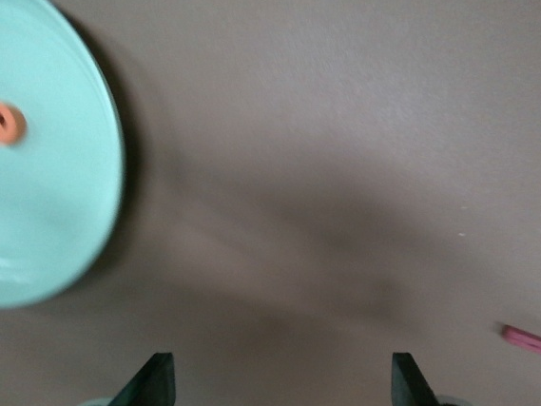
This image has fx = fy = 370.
Which side would I find the green plate located at 62,173 on relative to my fingers, left or right?
Easy: left.

